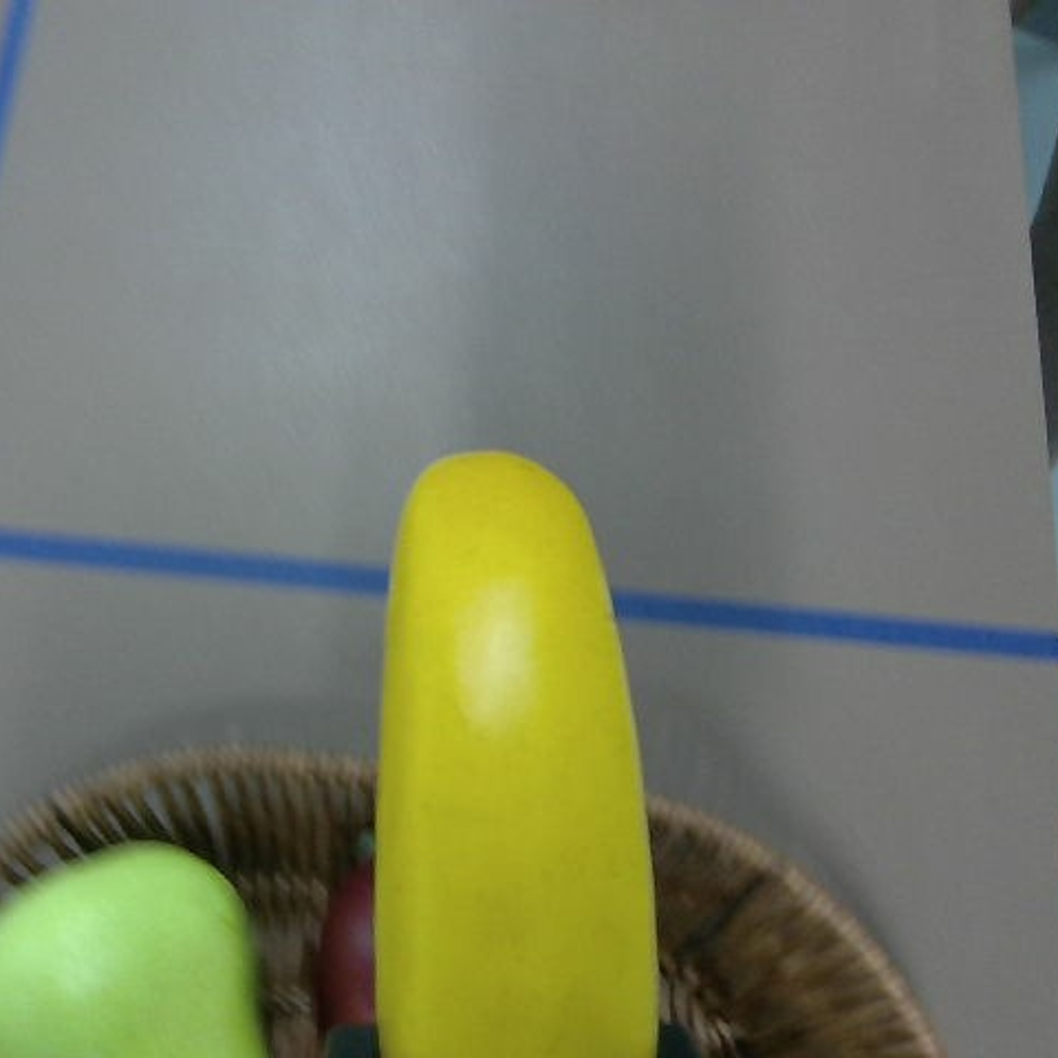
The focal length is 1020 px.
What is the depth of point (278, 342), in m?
0.429
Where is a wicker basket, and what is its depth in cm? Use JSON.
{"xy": [768, 968], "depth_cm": 30.1}
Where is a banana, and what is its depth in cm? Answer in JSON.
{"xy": [514, 876], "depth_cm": 13.5}
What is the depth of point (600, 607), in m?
0.163
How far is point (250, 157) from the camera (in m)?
0.460
